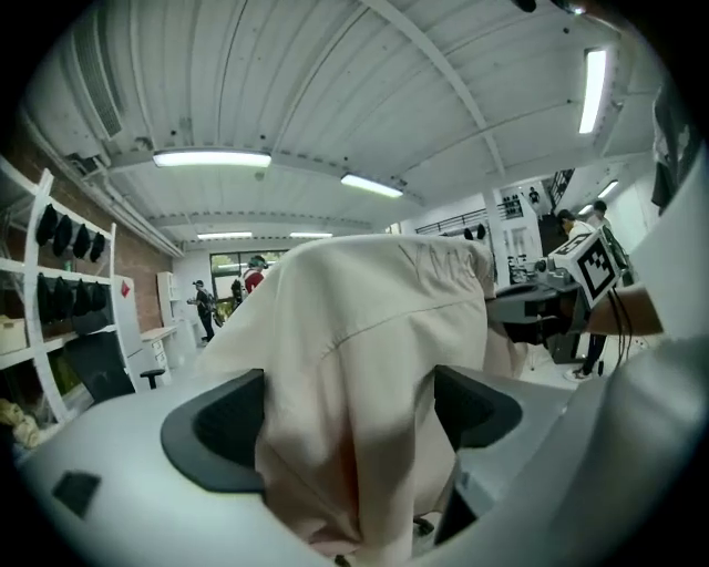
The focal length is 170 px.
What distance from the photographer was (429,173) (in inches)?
104.00

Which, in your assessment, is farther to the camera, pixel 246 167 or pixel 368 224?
pixel 368 224

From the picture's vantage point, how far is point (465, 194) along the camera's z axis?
9.911ft

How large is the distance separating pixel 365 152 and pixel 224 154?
1808mm

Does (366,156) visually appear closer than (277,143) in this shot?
No

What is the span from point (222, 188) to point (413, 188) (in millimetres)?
3712

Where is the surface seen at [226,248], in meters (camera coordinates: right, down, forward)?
(-3.623, -1.018, 4.027)

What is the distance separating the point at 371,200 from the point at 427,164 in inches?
63.18

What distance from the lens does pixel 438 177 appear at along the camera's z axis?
279.5cm

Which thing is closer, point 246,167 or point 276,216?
point 246,167

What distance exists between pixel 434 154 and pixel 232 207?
3855mm

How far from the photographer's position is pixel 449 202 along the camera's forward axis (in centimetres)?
335.6

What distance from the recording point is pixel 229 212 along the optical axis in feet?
9.681

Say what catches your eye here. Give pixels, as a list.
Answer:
- cloth [356,364]

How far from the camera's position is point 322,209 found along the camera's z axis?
12.725 feet

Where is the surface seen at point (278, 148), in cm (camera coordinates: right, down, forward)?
(-97.9, -175.9, 170.8)

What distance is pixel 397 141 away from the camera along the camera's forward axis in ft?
6.048

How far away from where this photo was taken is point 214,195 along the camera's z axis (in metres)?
2.240
